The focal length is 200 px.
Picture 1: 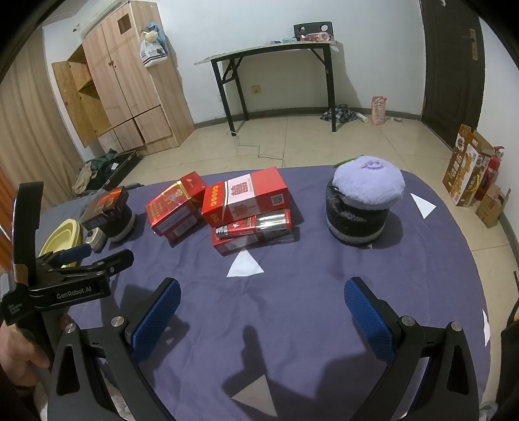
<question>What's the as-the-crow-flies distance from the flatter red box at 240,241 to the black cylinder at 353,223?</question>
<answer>11.2 centimeters.</answer>
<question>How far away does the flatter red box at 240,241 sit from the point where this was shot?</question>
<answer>21.1 centimeters.</answer>
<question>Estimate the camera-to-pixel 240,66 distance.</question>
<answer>147.9 centimeters.</answer>
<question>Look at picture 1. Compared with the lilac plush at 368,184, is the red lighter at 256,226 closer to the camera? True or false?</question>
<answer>False.</answer>
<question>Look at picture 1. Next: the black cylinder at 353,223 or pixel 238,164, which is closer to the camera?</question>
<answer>The black cylinder at 353,223.</answer>
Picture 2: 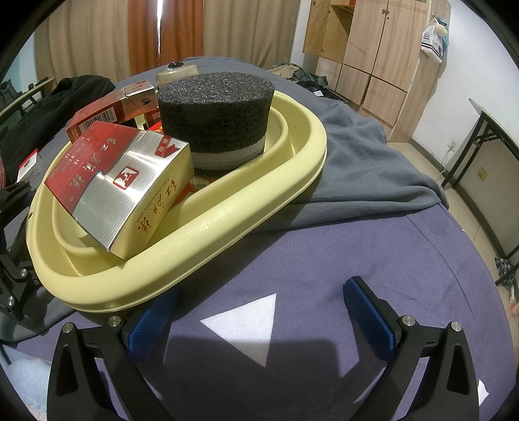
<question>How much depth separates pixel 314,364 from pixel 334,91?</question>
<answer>145.7 centimeters.</answer>
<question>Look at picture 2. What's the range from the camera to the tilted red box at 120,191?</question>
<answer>7.0 centimeters.</answer>
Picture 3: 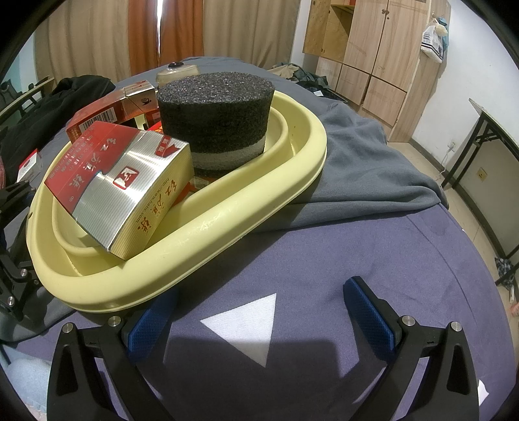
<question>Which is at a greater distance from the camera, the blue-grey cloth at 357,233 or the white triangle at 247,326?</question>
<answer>The blue-grey cloth.</answer>
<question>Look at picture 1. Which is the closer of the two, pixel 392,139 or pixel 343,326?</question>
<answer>Pixel 343,326.</answer>
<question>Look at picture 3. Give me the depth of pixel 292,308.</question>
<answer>10.4 centimeters.</answer>
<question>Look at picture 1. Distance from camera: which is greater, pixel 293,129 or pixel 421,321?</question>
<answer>Pixel 293,129.</answer>
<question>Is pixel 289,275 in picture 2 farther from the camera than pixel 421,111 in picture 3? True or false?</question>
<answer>False.</answer>
